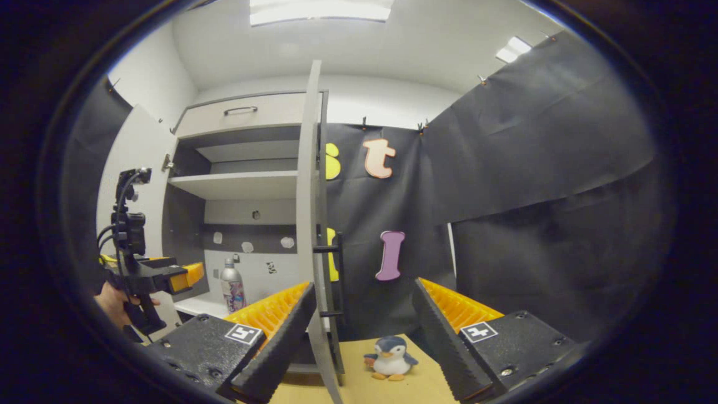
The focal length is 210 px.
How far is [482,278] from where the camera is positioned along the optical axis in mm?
662

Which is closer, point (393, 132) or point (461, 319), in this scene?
point (461, 319)

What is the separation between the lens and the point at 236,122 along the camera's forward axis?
1.525 feet

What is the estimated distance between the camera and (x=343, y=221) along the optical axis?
0.972m

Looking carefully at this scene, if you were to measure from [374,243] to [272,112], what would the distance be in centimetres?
77.8

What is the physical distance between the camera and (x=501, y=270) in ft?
1.917

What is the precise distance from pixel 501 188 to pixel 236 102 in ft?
3.195

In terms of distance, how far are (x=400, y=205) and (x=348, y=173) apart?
0.335 m

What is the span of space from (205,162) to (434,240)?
1142 mm

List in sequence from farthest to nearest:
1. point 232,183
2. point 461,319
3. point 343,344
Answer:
1. point 343,344
2. point 232,183
3. point 461,319

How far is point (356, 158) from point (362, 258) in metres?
0.609

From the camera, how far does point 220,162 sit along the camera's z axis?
2.174ft

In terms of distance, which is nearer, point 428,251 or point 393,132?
point 428,251

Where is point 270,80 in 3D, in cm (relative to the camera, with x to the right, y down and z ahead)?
(-94.3, -145.5, 159.2)

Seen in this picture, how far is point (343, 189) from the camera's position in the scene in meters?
1.019

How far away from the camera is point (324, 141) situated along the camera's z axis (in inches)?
19.17

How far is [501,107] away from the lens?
553mm

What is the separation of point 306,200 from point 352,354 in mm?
950

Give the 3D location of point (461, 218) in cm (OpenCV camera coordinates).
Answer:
(45.3, 8.4, 79.8)

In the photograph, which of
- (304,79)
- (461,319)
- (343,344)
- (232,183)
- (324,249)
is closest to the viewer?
(461,319)

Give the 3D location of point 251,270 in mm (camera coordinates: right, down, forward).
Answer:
(-384, 276, 604)

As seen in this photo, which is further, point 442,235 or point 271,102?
point 442,235

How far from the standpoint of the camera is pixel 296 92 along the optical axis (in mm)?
528
